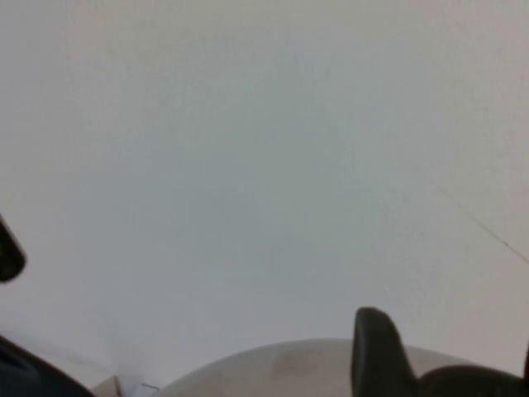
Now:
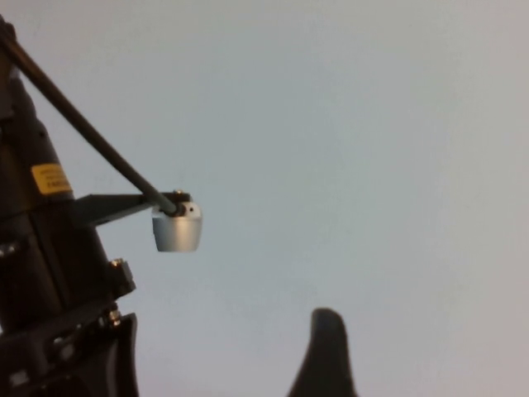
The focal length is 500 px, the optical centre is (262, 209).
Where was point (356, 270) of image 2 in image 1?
[242, 81]
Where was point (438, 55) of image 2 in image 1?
out of view
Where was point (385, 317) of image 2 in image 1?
[284, 123]
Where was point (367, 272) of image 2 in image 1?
[254, 79]
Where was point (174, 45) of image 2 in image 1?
out of view
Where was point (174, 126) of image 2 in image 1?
out of view
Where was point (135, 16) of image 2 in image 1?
out of view
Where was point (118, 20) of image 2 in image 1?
out of view
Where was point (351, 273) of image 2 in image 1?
[238, 86]
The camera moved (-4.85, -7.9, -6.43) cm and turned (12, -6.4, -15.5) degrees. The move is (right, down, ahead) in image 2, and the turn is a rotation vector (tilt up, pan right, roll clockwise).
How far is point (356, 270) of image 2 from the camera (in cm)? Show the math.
Same point in image 1: (242, 81)
Lens distortion: small
Corrected for the turn = (242, 81) rotated by (-12, 6.4, 15.5) degrees = (317, 194)
Disparity in y = 194 - 270 = -76 px
Pixels from centre = 194 - 209 = -15 px
Depth = (focal length * move down - pixels from centre * move ahead) / disparity = (500 * (-7.9) - (-15) * (-6.43)) / (-76) = (-3950 - 96.45) / (-76) = -4046.45 / (-76) = 53.2 cm
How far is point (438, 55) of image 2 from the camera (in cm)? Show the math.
Same point in image 1: out of view, so can't triangulate
Depth by eye ~ 51.3 cm
